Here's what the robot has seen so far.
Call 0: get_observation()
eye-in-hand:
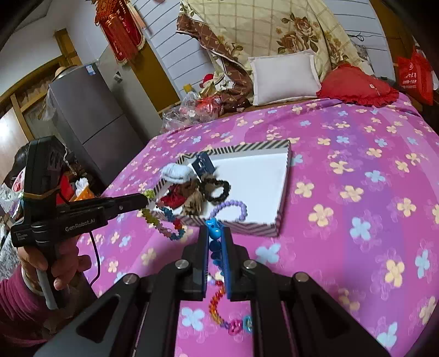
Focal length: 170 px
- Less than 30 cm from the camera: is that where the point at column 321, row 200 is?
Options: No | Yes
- Yes
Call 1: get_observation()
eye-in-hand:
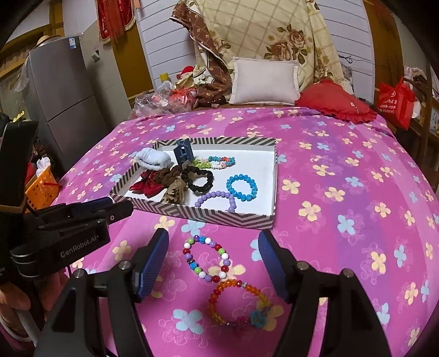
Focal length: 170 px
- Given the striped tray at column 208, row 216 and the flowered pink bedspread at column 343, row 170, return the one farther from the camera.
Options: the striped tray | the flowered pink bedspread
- the flowered pink bedspread
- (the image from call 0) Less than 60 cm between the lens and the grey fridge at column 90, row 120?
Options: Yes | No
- No
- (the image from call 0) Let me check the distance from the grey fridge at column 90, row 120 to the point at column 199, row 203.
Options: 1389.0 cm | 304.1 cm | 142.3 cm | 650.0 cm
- 142.3 cm
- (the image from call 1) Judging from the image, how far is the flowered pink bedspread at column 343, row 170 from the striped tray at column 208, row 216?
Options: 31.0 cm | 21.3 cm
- 31.0 cm
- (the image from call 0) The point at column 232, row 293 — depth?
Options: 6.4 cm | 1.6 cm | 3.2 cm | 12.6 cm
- 6.4 cm
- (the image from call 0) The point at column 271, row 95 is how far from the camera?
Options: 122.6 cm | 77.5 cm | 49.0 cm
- 77.5 cm
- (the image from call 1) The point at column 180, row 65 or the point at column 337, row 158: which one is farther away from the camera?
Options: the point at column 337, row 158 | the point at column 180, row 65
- the point at column 180, row 65
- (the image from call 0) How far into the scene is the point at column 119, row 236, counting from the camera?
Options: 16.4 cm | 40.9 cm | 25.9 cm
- 40.9 cm
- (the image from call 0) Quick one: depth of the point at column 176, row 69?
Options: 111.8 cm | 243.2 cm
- 111.8 cm
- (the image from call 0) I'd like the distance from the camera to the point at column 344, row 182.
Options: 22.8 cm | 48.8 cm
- 22.8 cm
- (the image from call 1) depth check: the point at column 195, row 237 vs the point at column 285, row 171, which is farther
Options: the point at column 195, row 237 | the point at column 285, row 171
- the point at column 285, row 171
